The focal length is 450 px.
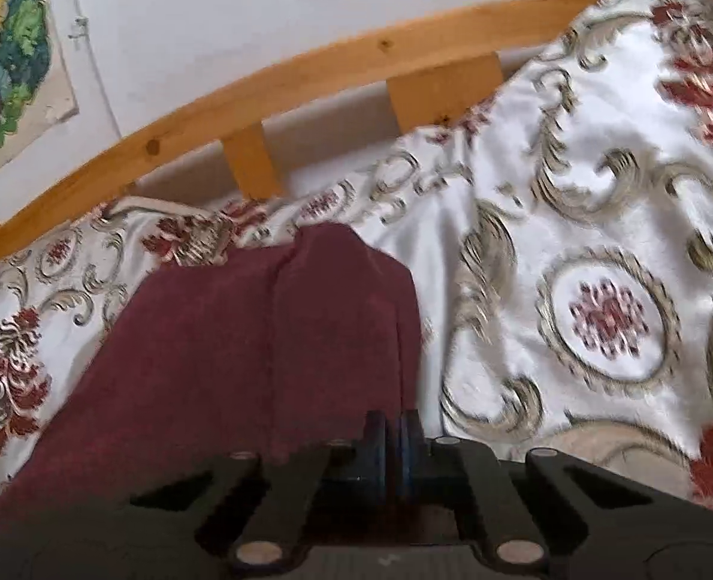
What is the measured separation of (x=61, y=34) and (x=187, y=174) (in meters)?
0.325

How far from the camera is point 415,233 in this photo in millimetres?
274

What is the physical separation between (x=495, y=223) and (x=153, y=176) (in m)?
0.426

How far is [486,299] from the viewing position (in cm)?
22.0

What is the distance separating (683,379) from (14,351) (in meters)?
0.535

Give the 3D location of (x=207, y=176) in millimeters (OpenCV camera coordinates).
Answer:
(-179, -137, 499)

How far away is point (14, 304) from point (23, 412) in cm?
14.3

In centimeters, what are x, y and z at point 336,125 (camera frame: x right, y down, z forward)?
(-2.4, -17.9, 46.2)

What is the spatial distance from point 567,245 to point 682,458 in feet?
0.415

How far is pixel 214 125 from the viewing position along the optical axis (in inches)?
17.62

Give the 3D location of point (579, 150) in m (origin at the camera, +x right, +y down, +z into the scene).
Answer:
(0.137, -0.090, 0.245)

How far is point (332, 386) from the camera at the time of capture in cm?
16.0

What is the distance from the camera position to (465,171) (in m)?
0.295

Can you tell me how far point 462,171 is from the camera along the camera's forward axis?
0.973 feet

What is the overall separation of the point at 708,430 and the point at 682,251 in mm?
85

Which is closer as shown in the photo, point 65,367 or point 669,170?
point 669,170

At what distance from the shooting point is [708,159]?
16.9 cm

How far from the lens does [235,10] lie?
446 mm

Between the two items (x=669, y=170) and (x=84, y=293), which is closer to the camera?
(x=669, y=170)

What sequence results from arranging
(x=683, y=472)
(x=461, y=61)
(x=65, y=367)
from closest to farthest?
(x=683, y=472) < (x=65, y=367) < (x=461, y=61)

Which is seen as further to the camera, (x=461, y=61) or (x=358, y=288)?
(x=461, y=61)

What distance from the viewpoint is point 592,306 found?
0.632 feet

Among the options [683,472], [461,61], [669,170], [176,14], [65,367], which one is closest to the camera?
[683,472]
